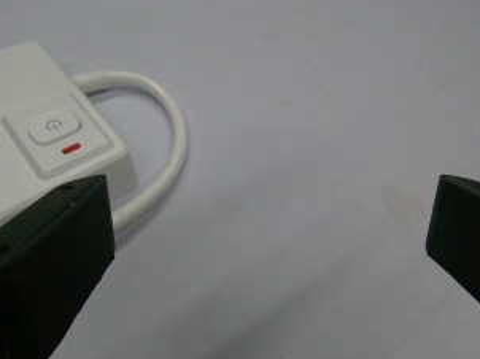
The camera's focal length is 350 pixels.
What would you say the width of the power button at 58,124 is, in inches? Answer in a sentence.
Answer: The power button at 58,124 is approximately 0.7 inches in width.
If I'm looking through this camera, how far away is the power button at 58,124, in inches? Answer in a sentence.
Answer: The range from the camera to the power button at 58,124 is 5.3 inches.
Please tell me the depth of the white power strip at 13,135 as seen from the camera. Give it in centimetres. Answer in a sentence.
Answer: The white power strip at 13,135 appears at a camera distance of 13.1 centimetres.
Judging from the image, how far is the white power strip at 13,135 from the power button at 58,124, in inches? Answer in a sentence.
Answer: Taking depth into account, the white power strip at 13,135 and the power button at 58,124 are 0.6 inches apart.
